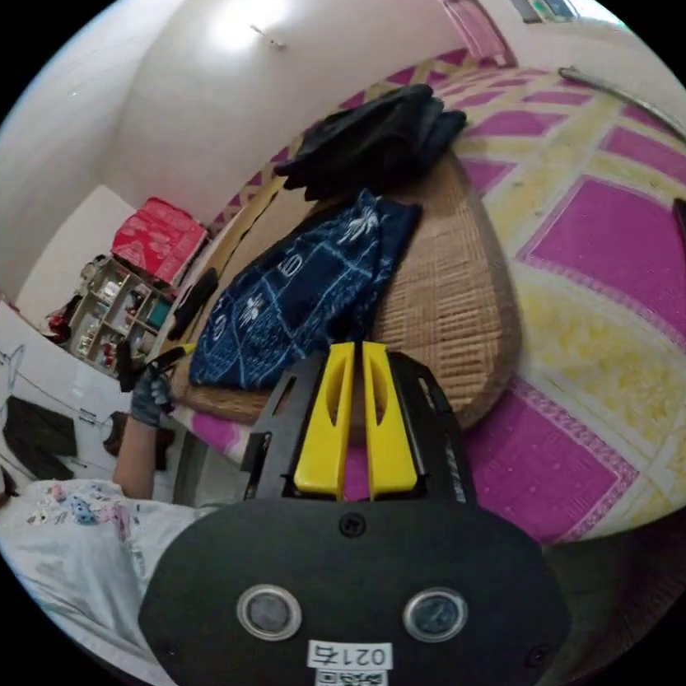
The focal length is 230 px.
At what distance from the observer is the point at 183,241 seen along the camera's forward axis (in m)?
2.46

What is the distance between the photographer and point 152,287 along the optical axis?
2.42 metres

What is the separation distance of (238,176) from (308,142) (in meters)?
2.41

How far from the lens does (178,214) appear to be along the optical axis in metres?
2.40

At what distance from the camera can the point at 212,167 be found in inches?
75.70

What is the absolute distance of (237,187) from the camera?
215.5cm

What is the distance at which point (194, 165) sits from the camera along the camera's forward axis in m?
1.87

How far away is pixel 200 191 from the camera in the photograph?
2.20m

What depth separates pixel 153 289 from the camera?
7.990ft

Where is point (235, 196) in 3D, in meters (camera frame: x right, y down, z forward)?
(-1.272, -1.682, 2.255)

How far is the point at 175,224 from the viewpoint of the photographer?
2.38 metres

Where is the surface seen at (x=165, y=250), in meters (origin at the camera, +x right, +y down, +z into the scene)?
(-2.235, -1.144, 2.335)

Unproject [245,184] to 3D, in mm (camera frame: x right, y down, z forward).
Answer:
(-1103, -1725, 2120)
